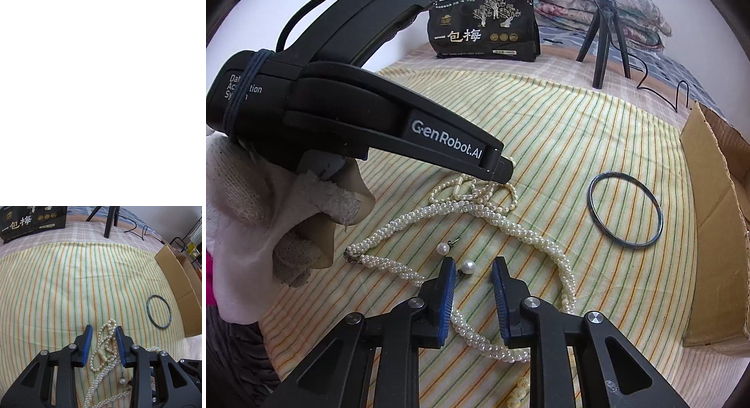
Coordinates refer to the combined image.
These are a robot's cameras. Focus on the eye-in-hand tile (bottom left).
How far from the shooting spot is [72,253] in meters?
0.157

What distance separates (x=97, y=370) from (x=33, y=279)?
0.527 feet

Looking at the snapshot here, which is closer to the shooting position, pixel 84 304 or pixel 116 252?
pixel 84 304

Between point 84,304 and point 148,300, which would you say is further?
point 148,300

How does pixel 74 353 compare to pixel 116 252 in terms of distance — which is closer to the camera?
pixel 74 353

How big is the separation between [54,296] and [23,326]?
62 mm

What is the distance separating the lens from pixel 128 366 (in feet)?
0.213

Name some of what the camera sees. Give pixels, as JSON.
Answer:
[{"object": "open cardboard box", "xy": [187, 292]}]

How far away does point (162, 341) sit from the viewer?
138 mm

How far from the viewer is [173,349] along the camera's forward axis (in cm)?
13.8

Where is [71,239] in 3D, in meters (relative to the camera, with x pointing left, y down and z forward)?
(0.071, -0.159, 0.176)

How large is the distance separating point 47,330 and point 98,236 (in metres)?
0.247

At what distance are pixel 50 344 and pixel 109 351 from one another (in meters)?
0.075

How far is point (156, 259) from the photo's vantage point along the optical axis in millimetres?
221

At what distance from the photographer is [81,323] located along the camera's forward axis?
11.9 cm

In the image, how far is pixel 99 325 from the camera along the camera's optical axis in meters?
0.124

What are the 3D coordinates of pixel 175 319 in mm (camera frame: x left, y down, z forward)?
(-166, 30, 164)

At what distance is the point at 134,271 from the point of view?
0.179m
